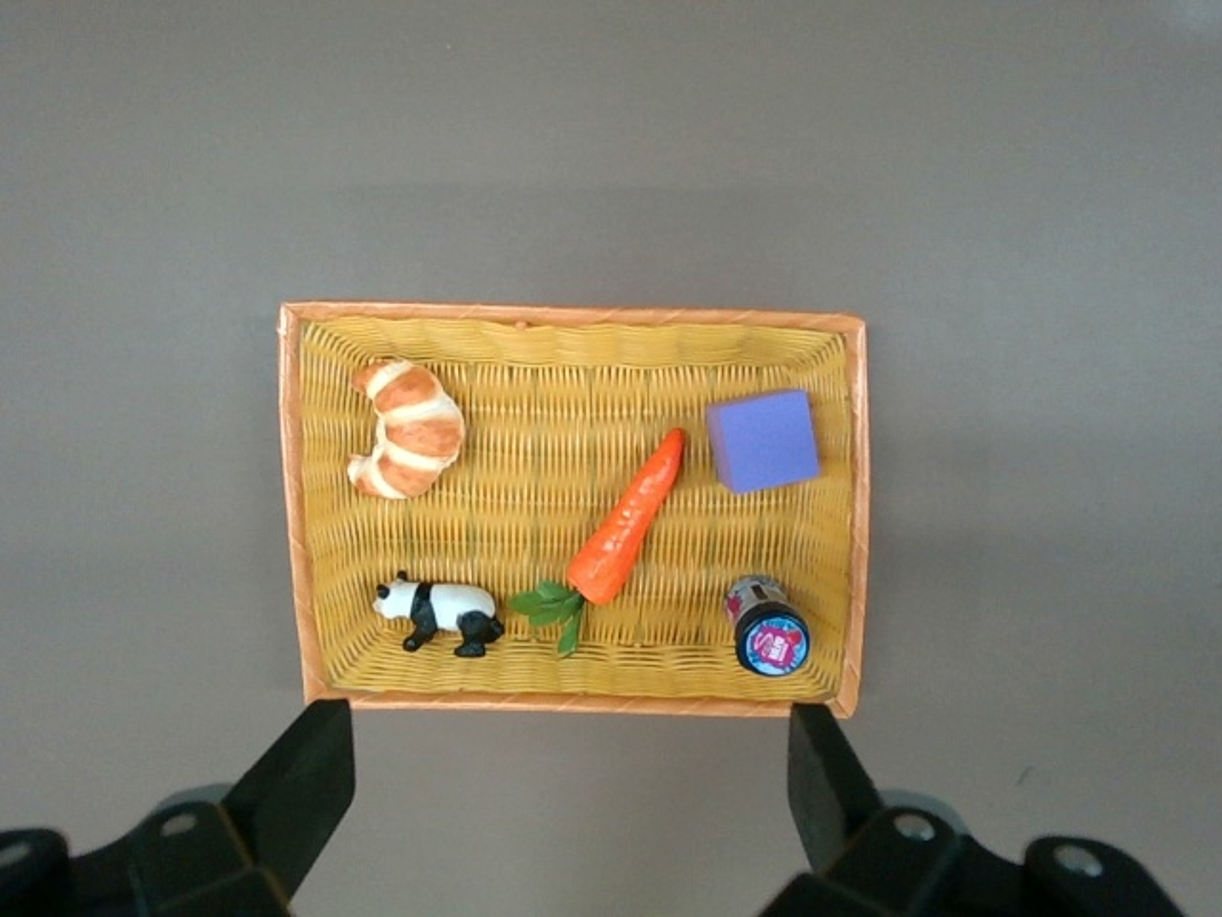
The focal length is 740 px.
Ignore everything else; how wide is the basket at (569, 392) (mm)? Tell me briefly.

Around 278 mm across.

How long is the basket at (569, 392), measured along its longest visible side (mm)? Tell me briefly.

396 mm or so.

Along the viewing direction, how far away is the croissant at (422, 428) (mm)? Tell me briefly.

Maybe 512 mm.

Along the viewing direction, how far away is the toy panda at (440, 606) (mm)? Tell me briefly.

About 547 mm from the camera.

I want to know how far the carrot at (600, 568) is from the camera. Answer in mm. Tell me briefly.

Approximately 537 mm.

